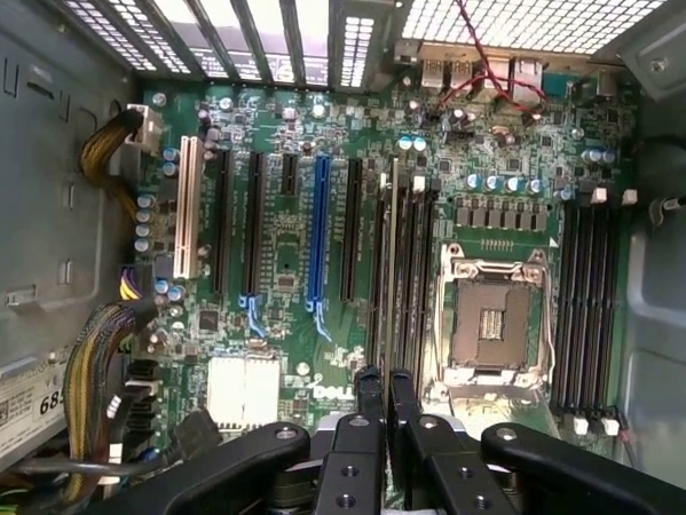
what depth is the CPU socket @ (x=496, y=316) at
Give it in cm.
29.3 centimetres, roughly.
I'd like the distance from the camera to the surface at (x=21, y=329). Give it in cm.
The surface at (x=21, y=329) sits about 19.5 centimetres away.
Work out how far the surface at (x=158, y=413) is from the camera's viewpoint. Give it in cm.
It's 28.8 centimetres away.
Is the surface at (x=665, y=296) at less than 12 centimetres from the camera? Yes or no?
no
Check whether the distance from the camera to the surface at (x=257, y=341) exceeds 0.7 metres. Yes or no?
no
